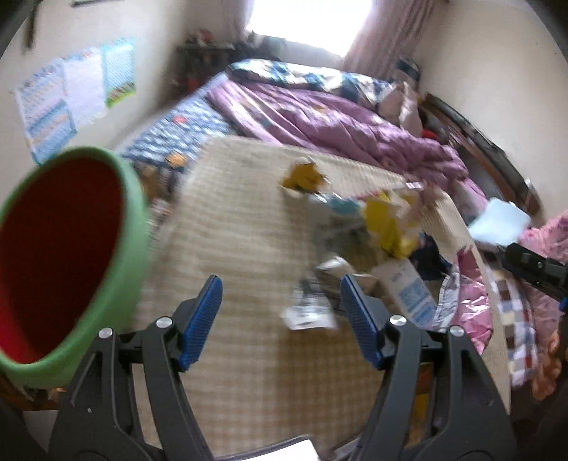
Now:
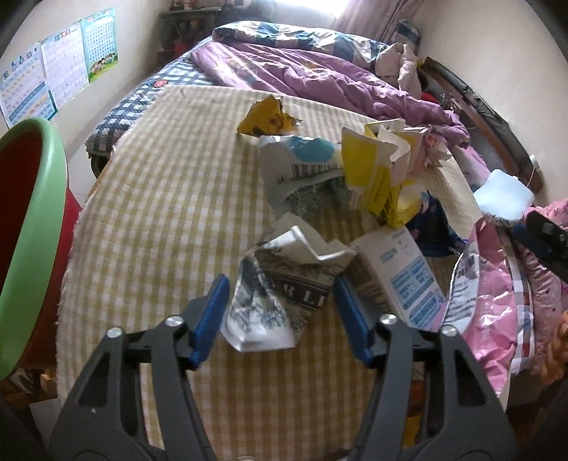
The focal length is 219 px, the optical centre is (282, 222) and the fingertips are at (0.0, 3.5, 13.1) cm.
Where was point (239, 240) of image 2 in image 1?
[293, 270]
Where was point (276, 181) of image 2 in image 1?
[318, 228]
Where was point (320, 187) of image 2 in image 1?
[350, 232]
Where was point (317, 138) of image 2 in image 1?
[349, 200]
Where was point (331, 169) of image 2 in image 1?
[358, 221]
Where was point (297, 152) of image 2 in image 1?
[335, 209]
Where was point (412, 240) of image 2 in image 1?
[413, 267]
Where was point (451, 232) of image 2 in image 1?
[443, 260]
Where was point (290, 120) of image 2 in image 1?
[319, 176]
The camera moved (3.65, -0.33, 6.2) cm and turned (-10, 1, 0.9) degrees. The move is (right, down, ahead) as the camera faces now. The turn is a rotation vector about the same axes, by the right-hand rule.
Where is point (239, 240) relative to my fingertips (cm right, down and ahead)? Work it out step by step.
Same point in image 1: (293, 270)
Lens distortion: small
Corrected for the turn = (293, 270) rotated by (10, -1, -0.9) degrees = (289, 231)
Shift in x = 289 − 239 = 50 px
Pixels from centre = 289 − 282 = 7 px
Depth = (focal length × move right − pixels from centre × move ahead) ÷ shift = (219 × 3.65 − 7 × 6.2) ÷ 50 = (799.35 − 43.4) ÷ 50 = 755.95 ÷ 50 = 15.1 cm
Right of the camera = (x − centre x) × depth ÷ focal length = (239 − 282) × 15.1 ÷ 219 = -3.0 cm
Down from the camera = (y − centre y) × depth ÷ focal length = (240 − 222) × 15.1 ÷ 219 = 1.2 cm
From the fingertips = (right, down, depth) − fingertips = (-3.0, 1.2, 15.1) − (0.0, 3.5, 13.1) = (-3.0, -2.3, 2.0) cm
Between the fingers? no
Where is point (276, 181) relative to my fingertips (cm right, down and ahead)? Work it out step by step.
Same point in image 1: (318, 228)
Lens distortion: small
Corrected for the turn = (318, 228) rotated by (10, -1, -0.9) degrees = (314, 189)
Shift in x = 314 − 276 = 38 px
Pixels from centre = 314 − 282 = 32 px
Depth = (focal length × move right − pixels from centre × move ahead) ÷ shift = (219 × 3.65 − 32 × 6.2) ÷ 38 = (799.35 − 198.4) ÷ 38 = 600.95 ÷ 38 = 15.8 cm
Right of the camera = (x − centre x) × depth ÷ focal length = (276 − 282) × 15.8 ÷ 219 = -0.4 cm
Down from the camera = (y − centre y) × depth ÷ focal length = (181 − 222) × 15.8 ÷ 219 = -3.0 cm
From the fingertips = (right, down, depth) − fingertips = (-0.4, -3.0, 15.8) − (0.0, 3.5, 13.1) = (-0.4, -6.5, 2.7) cm
Between the fingers? no
